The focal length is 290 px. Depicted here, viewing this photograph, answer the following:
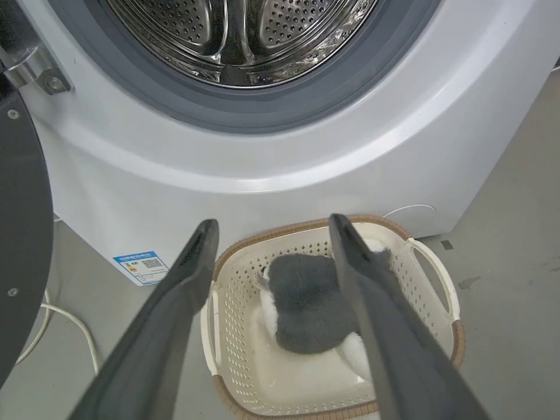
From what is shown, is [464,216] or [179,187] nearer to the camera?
[179,187]

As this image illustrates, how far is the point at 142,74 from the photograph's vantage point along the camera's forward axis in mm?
261

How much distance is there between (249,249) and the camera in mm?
442

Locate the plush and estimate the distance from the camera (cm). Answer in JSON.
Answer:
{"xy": [304, 304], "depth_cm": 39.2}

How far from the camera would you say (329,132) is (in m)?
0.343

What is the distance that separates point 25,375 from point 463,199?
32.51 inches

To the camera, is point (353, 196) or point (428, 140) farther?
point (353, 196)

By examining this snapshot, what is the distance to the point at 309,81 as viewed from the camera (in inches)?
13.42

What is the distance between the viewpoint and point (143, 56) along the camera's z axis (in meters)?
0.283

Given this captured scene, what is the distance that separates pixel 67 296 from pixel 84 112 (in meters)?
0.482

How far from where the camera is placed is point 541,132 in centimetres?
72.3

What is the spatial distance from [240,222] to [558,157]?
781 millimetres

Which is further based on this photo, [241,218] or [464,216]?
[464,216]

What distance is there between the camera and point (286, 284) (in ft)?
1.337

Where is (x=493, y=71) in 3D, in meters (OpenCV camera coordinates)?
(0.220, -0.143, 0.287)

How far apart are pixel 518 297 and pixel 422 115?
15.57 inches

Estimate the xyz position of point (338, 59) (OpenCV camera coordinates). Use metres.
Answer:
(0.069, -0.177, 0.330)

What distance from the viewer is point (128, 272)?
494 millimetres
